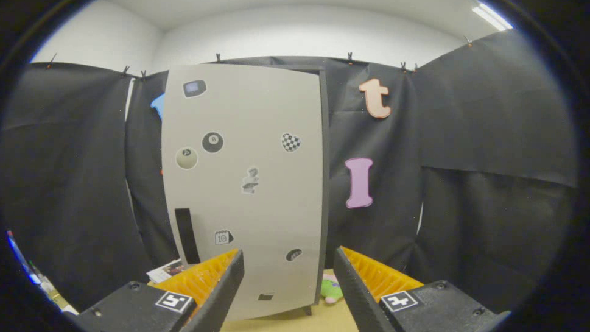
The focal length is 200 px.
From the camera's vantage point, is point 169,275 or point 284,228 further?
point 169,275

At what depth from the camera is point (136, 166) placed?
90.7cm

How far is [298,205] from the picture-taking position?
0.454m

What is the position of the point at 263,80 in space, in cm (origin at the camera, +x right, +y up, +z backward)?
(-6.5, 21.7, -39.7)

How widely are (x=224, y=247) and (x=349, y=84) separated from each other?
1.161m

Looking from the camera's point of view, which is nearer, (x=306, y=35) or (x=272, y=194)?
(x=272, y=194)

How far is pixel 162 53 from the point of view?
1.095 meters

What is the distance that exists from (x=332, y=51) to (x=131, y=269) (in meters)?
2.051

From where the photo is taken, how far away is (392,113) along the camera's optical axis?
3.561ft

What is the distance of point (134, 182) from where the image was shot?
891mm

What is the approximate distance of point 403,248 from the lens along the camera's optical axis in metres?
1.100

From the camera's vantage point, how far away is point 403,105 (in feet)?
3.603

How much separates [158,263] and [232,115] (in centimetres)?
121.3

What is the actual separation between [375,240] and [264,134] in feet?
3.578

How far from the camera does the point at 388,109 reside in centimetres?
108.5

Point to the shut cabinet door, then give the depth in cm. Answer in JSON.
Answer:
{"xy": [245, 190], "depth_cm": 39.5}

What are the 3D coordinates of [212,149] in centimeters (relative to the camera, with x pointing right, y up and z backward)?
(-15.7, 3.8, -35.8)

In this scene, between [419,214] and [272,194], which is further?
[419,214]
